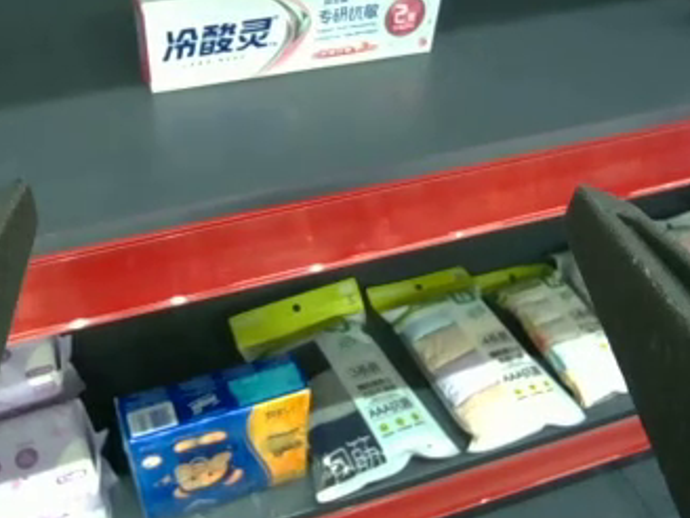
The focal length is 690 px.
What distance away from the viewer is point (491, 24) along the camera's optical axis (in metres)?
0.502

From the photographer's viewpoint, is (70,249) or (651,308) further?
(70,249)

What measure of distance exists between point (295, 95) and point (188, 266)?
0.451 feet

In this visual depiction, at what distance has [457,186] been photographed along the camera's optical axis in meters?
0.382

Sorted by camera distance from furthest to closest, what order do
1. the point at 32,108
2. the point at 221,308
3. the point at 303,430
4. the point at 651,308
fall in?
the point at 221,308 > the point at 303,430 > the point at 32,108 > the point at 651,308

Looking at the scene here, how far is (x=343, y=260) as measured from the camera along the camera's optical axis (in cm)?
37.5

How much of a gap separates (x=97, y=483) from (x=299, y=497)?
0.196 metres

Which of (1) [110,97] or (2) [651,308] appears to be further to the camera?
(1) [110,97]

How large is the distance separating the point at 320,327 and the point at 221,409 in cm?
23.5

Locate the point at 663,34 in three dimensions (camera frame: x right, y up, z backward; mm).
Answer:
(221, 158, -504)

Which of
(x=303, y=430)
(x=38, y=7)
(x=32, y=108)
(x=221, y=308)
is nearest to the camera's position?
(x=32, y=108)

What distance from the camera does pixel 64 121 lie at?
38.3 cm

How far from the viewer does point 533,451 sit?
0.750 metres

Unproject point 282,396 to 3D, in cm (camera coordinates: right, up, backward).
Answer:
(-5.4, -11.8, -58.6)

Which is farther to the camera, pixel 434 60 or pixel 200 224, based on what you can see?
pixel 434 60

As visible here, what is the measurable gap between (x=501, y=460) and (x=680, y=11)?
1.476ft

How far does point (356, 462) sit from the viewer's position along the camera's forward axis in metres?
0.668

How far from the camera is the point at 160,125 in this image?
38.4cm

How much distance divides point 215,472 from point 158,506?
0.209 ft

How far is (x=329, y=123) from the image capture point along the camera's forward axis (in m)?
0.395

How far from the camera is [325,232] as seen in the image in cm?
36.2

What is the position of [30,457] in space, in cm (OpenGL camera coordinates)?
(-27.6, -17.6, -57.4)

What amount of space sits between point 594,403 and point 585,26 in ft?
1.406
